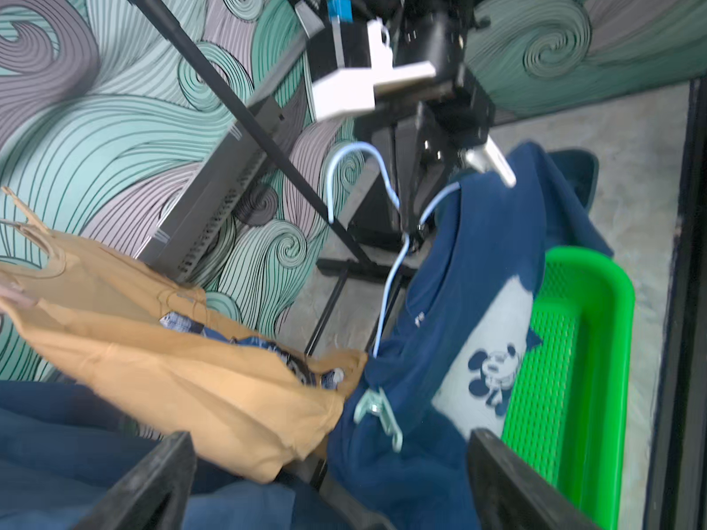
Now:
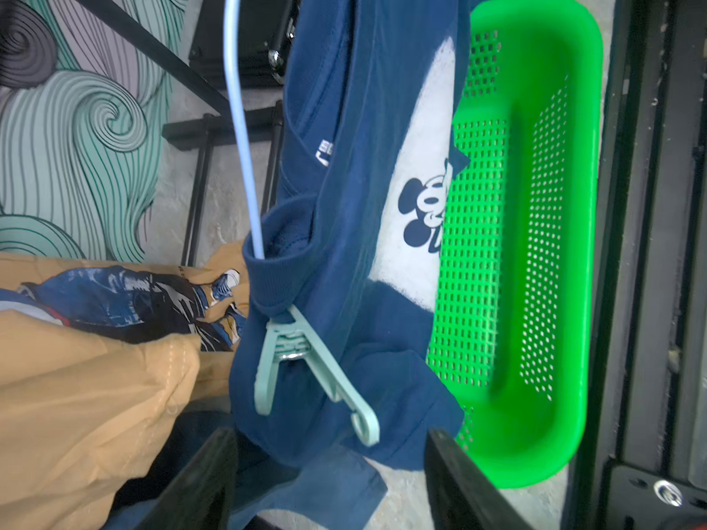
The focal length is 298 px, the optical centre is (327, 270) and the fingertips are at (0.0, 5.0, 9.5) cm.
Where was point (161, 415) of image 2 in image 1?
[321, 428]
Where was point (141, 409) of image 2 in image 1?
[314, 419]
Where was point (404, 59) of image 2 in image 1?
[482, 283]
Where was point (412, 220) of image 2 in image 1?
[476, 378]
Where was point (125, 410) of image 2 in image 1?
[309, 416]
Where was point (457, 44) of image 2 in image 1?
[526, 275]
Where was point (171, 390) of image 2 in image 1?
[329, 417]
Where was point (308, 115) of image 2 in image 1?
[418, 298]
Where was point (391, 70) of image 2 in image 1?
[470, 288]
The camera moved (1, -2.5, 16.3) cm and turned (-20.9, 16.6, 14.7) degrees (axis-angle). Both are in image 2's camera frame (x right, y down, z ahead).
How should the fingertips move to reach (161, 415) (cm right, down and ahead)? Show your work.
Match in image 1: (321, 428)
Lens distortion: small
Corrected for the turn = (321, 428) rotated by (20.9, -16.6, -14.7) degrees = (262, 317)
Disparity in x = 262 − 161 = 101 px
Pixels from centre = 262 − 327 = -65 px
Depth = (focal length × move right − pixels from centre × move ahead) / disparity = (298 × 1 − (-65) × 16.3) / 101 = (298 − (-1059.5)) / 101 = 1357.5 / 101 = 13.4 cm
Right of the camera ≈ -7.4 cm
Down from the camera ≈ 6.2 cm
From the fingertips = (right, down, depth) − fingertips = (-7.4, 6.2, 13.4) − (0.0, 5.0, 9.5) = (-7.4, 1.2, 3.9) cm
Would the fingertips close on that exact spot? no
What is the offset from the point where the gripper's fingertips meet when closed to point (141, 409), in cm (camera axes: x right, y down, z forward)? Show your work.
Match in image 1: (314, 419)
Lens distortion: small
Corrected for the turn = (314, 419) rotated by (20.9, -16.6, -14.7) degrees = (253, 312)
Disparity in x = 253 − 141 = 112 px
Pixels from centre = 253 − 327 = -74 px
Depth = (focal length × move right − pixels from centre × move ahead) / disparity = (298 × 1 − (-74) × 16.3) / 112 = (298 − (-1206.2)) / 112 = 1504.2 / 112 = 13.4 cm
Right of the camera ≈ -8.3 cm
Down from the camera ≈ 5.9 cm
From the fingertips = (right, down, depth) − fingertips = (-8.3, 5.9, 13.4) − (0.0, 5.0, 9.5) = (-8.3, 0.9, 3.9) cm
Would the fingertips close on that exact spot? no
